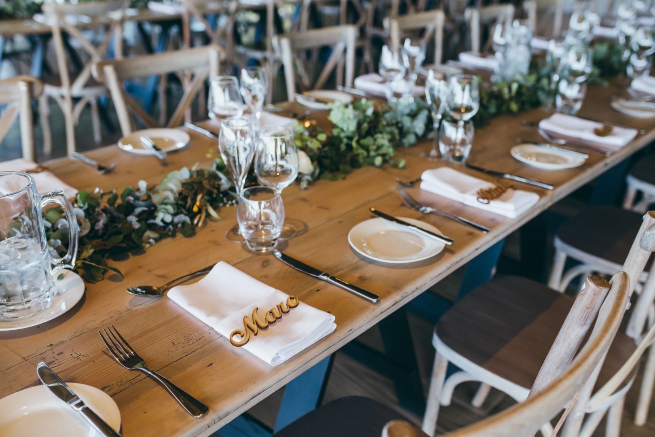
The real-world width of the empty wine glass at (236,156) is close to 0.06 metres.
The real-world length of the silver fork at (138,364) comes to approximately 0.18 metres.
